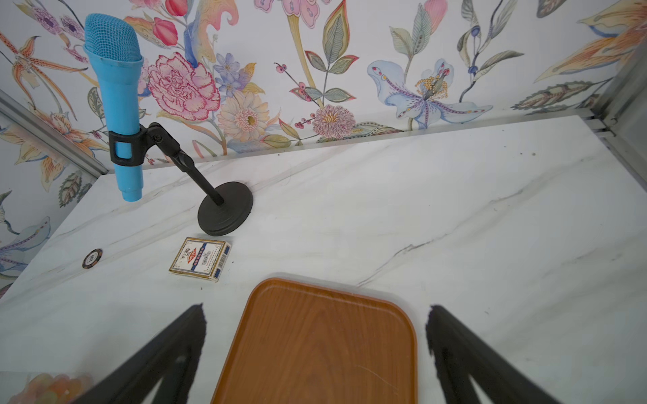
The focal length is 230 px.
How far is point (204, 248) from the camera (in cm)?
39.2
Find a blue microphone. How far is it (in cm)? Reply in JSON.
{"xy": [115, 98], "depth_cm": 26.1}
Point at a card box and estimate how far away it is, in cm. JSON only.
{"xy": [201, 259], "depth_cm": 38.0}
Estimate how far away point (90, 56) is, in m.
0.23
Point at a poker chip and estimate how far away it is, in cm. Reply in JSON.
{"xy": [92, 258], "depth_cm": 47.6}
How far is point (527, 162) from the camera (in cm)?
35.1
